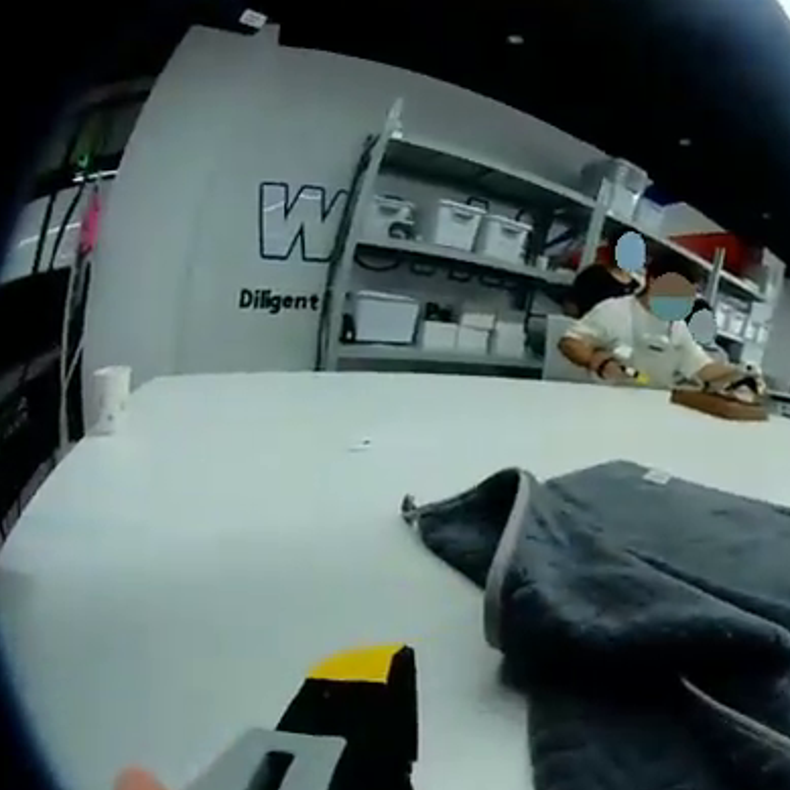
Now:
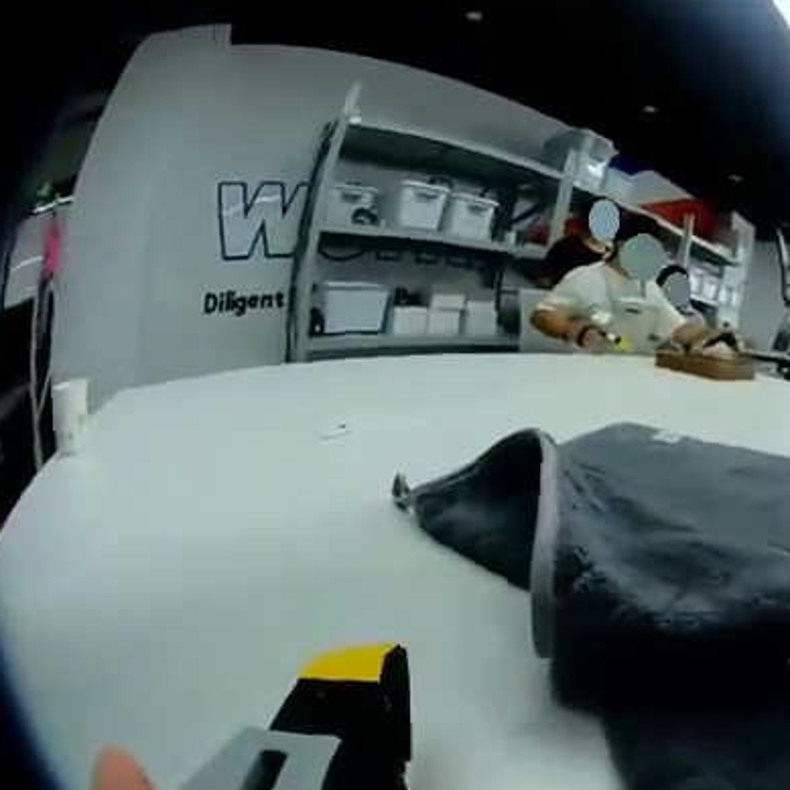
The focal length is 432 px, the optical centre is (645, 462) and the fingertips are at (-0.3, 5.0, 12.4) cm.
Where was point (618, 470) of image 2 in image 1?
[602, 506]
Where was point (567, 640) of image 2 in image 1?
[518, 641]
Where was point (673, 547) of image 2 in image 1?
[608, 577]
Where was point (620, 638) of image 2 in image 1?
[544, 642]
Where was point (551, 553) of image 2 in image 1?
[502, 571]
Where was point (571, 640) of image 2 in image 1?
[521, 641]
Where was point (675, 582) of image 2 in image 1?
[598, 604]
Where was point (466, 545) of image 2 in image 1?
[456, 560]
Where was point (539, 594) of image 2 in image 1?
[490, 600]
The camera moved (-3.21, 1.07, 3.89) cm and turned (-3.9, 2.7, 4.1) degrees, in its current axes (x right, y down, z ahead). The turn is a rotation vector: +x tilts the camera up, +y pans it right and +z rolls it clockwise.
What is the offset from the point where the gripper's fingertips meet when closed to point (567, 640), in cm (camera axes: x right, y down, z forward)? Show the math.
Same point in image 1: (518, 641)
Lens distortion: too large to triangulate
Depth ≈ 14.2 cm
Right of the camera ≈ -2.8 cm
Down from the camera ≈ 6.3 cm
Offset = (right, down, depth) - fingertips = (-2.8, 6.3, 14.2) - (-0.3, 5.0, 12.4) = (-2.5, 1.3, 1.8) cm
Between the fingers? no
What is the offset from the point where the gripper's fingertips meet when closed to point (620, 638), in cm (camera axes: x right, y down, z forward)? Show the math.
Same point in image 1: (544, 642)
Lens distortion: too large to triangulate
Depth ≈ 13.9 cm
Right of the camera ≈ -0.9 cm
Down from the camera ≈ 6.0 cm
Offset = (right, down, depth) - fingertips = (-0.9, 6.0, 13.9) - (-0.3, 5.0, 12.4) = (-0.6, 1.0, 1.5) cm
Between the fingers? maybe
